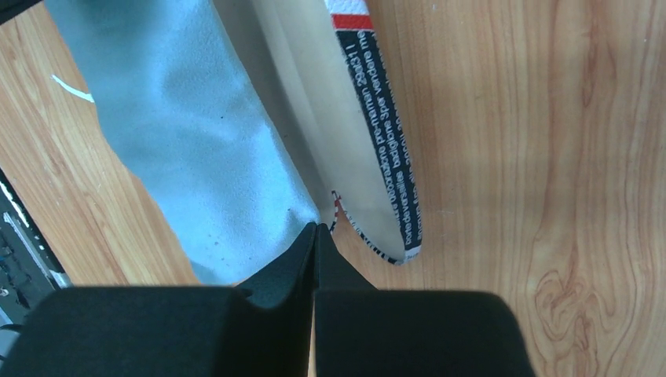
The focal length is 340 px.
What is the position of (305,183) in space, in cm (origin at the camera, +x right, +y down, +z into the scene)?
(-1.1, -0.1, 15.5)

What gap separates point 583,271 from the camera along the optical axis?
157 millimetres

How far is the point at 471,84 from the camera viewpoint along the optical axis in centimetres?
13.7

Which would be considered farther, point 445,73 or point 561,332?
point 561,332

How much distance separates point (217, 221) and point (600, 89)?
0.162 meters

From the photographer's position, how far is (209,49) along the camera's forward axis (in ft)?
0.414

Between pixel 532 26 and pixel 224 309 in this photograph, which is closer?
pixel 224 309

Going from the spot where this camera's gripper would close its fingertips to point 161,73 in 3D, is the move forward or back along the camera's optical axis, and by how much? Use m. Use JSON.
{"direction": "back", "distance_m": 0.024}

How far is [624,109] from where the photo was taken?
0.126 meters

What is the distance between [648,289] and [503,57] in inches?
4.96

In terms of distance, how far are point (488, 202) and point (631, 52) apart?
0.242ft

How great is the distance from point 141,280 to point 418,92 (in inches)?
9.73

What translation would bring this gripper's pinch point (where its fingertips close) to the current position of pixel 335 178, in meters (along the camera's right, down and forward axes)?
(0.008, -0.023, 0.005)

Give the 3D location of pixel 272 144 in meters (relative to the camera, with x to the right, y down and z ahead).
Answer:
(-0.024, -0.018, 0.140)

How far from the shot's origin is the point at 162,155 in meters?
0.135

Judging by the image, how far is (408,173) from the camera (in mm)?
109

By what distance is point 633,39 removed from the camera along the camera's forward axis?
11.6 cm

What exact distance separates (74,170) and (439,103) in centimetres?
23.8

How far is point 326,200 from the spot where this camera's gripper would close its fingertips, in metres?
0.018

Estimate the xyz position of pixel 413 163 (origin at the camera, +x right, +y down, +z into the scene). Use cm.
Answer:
(3.9, -1.1, 15.8)

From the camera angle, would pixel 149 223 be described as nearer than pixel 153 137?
No

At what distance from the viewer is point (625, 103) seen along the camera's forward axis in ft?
0.409

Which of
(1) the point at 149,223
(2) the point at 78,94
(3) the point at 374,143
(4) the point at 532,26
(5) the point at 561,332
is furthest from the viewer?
(1) the point at 149,223

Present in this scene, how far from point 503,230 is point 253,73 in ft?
0.439

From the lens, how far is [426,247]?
0.578 feet

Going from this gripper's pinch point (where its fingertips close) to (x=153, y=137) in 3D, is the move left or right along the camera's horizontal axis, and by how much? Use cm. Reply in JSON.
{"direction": "left", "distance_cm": 6.3}

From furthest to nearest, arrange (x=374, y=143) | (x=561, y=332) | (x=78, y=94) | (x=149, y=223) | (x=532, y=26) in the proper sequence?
(x=149, y=223)
(x=78, y=94)
(x=561, y=332)
(x=532, y=26)
(x=374, y=143)
